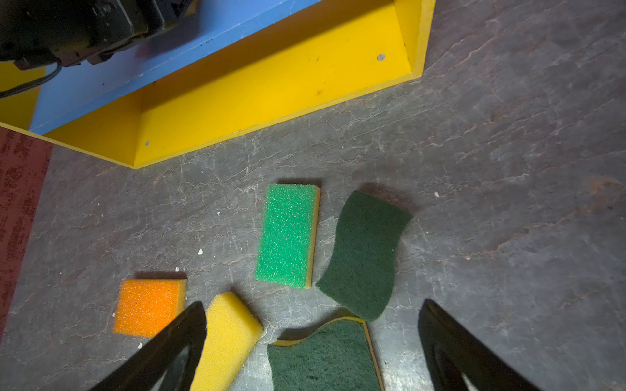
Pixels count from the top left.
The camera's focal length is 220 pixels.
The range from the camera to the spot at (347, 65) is 30.1 cm.
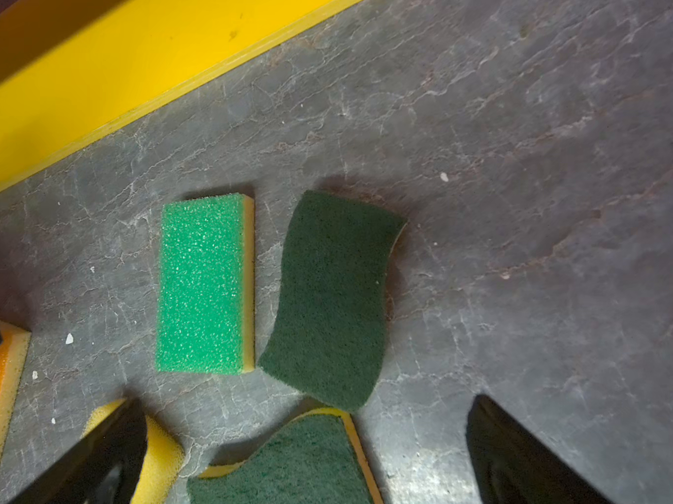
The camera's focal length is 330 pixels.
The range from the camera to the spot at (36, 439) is 26.5 cm.
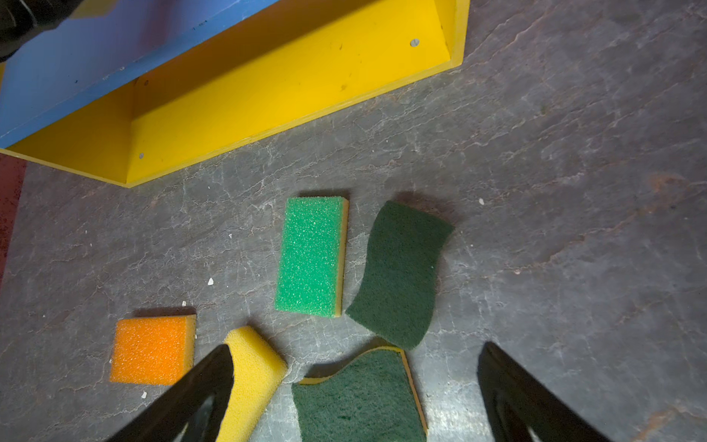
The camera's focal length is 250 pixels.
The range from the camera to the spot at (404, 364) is 22.1 cm.
